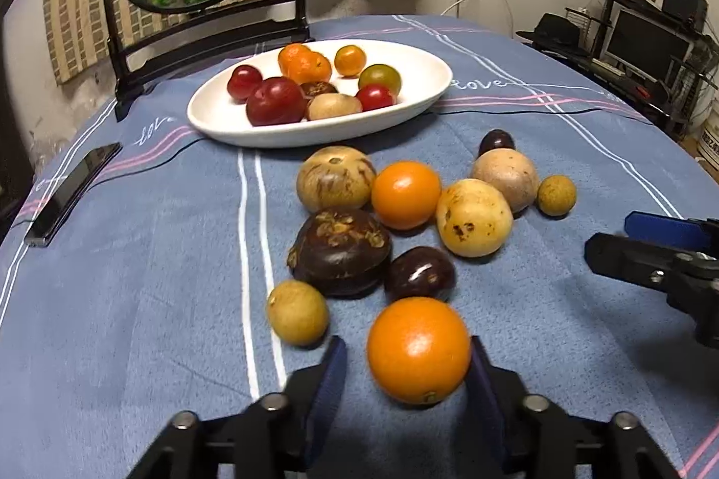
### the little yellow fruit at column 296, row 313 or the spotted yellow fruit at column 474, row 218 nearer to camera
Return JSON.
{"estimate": "little yellow fruit"}

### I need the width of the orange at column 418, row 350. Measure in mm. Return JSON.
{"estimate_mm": 35}

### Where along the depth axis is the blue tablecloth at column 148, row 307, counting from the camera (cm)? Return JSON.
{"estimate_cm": 12.6}

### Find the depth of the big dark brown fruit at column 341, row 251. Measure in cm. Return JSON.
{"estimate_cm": 12.8}

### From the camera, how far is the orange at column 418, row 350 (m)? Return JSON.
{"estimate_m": 0.093}

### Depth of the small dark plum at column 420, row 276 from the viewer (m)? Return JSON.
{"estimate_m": 0.123}

